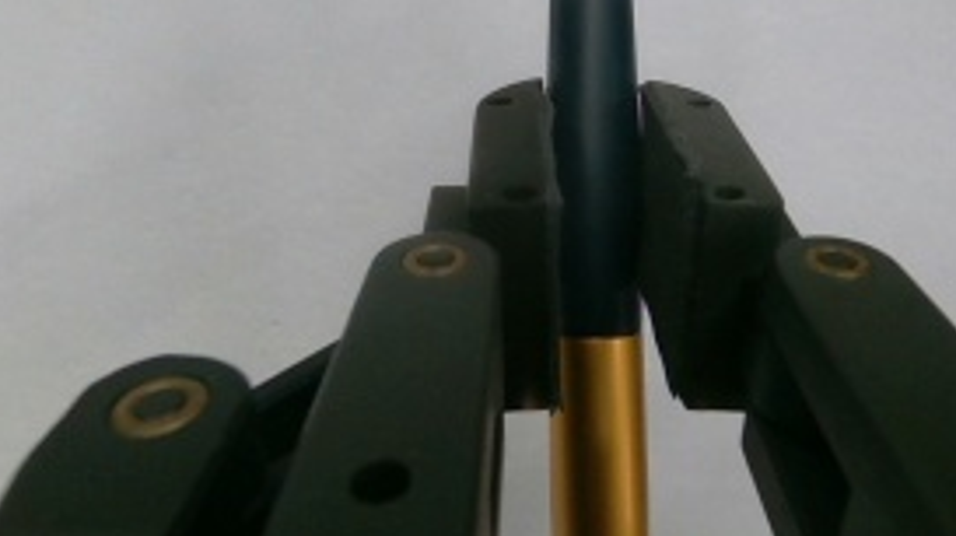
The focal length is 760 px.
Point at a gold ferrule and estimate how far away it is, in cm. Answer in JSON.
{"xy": [597, 432], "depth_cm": 9.9}
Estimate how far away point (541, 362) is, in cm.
8.7
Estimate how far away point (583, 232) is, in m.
0.102
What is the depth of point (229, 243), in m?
0.179
